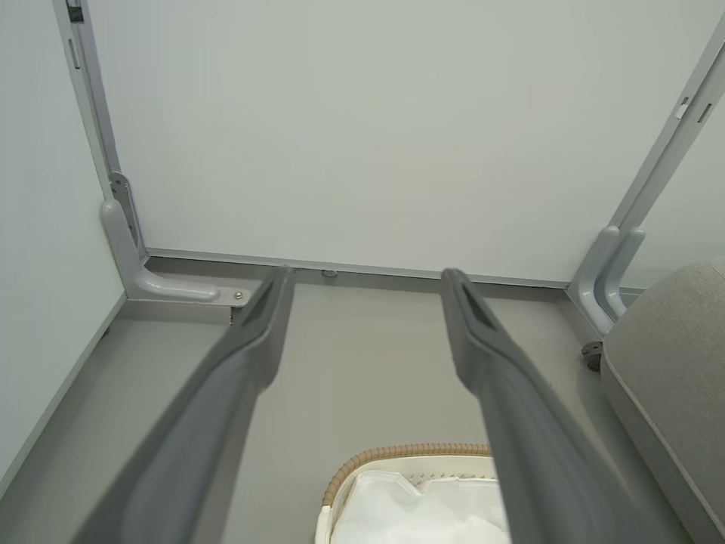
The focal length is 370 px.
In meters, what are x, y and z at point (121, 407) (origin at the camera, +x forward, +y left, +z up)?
(0.554, 0.370, -0.209)

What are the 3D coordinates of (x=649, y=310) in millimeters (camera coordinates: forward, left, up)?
(559, -441, -60)

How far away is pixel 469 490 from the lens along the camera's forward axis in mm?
454

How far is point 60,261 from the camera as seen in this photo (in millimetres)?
448

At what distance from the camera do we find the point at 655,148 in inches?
26.36

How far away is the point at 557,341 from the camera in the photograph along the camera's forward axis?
805 mm

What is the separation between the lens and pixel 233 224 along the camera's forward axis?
27.68 inches

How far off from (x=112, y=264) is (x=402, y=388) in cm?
52.4

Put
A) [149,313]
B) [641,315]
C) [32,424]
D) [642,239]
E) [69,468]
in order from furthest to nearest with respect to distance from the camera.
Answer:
[642,239], [149,313], [641,315], [69,468], [32,424]

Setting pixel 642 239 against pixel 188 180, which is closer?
pixel 188 180

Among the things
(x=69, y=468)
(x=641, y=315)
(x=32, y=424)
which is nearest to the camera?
(x=32, y=424)

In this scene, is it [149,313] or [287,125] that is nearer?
[287,125]

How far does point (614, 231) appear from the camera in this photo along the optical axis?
0.760 metres

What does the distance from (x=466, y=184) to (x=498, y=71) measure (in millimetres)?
195

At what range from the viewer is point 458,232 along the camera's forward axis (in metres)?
0.751

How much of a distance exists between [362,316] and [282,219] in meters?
0.260

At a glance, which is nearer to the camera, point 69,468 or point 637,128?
point 69,468

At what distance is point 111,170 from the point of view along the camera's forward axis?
615 millimetres

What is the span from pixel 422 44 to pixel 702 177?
2.075 ft

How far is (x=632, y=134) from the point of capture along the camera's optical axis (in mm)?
648

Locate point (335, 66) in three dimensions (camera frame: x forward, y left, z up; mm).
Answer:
(549, 40, 315)

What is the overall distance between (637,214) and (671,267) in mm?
216
